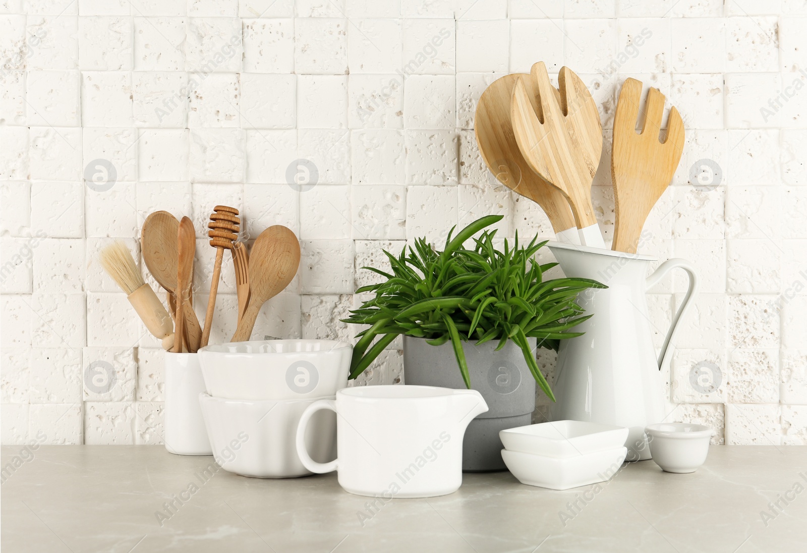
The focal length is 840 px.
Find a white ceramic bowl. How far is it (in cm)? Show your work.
Location: (276, 369)
Opposite edges: (202, 371), (349, 366)
Size in the image = √((349 - 202)² + (371 - 366)²) = 147 px
True size ≈ 12.7 cm
Depth = focal length · true size / size in the image = 840 · 12.7 / 147 = 72.6 cm
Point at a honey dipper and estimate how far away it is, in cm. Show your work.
Location: (219, 241)
Opposite edges: (203, 346), (225, 206)
Size in the image = √((225 - 203)² + (346 - 206)²) = 142 px
True size ≈ 14.4 cm
Depth = focal length · true size / size in the image = 840 · 14.4 / 142 = 85.2 cm
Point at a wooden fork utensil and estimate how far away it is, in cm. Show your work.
Location: (641, 161)
Opposite edges: (629, 253), (651, 88)
Size in the image = √((651 - 629)² + (253 - 88)²) = 166 px
True size ≈ 17.2 cm
Depth = focal length · true size / size in the image = 840 · 17.2 / 166 = 87.0 cm
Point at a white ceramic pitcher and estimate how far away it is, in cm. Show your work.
Location: (615, 344)
Opposite edges: (615, 252), (628, 458)
Size in the image = √((628 - 615)² + (458 - 252)²) = 206 px
True size ≈ 19.5 cm
Depth = focal length · true size / size in the image = 840 · 19.5 / 206 = 79.5 cm
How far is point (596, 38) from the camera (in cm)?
89.6
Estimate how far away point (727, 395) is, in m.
0.880
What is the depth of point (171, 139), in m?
0.893
